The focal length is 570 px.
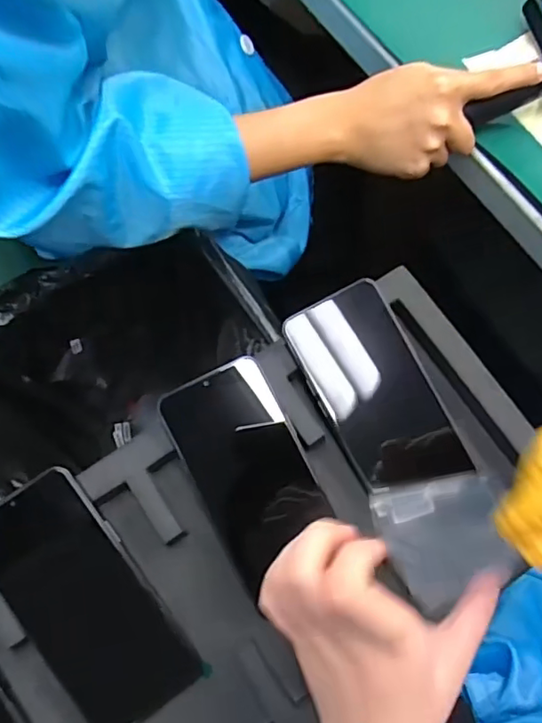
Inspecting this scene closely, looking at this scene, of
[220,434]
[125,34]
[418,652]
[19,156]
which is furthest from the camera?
[220,434]

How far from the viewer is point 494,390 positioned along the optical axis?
399 mm

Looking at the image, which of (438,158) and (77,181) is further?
(438,158)

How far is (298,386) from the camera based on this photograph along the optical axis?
0.41 meters

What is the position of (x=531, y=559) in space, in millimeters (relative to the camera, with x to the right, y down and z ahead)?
(113, 86, 236)

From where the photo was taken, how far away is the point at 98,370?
71.0 centimetres

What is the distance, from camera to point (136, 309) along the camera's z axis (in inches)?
26.52

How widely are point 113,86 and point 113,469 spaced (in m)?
0.28

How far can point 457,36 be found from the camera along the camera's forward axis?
0.53m

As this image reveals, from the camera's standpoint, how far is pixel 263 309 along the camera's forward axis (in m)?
0.57

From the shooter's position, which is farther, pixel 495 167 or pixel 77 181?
pixel 495 167

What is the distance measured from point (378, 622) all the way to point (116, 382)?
58.4 cm

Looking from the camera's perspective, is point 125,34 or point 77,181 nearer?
point 77,181

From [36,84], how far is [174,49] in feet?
0.89

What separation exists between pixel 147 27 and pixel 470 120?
29.8cm

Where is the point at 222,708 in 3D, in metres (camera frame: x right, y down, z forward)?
(-0.031, 0.223, 0.351)

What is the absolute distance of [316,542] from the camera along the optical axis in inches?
10.00

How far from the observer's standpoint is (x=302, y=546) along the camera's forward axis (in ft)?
0.83

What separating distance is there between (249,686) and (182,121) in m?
0.40

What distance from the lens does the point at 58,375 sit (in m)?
0.66

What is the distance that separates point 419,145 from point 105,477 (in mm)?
336

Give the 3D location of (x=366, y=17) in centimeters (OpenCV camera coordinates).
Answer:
(8.7, -30.6, 53.6)

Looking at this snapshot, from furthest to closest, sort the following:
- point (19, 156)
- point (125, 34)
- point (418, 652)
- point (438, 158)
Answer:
point (125, 34)
point (438, 158)
point (19, 156)
point (418, 652)
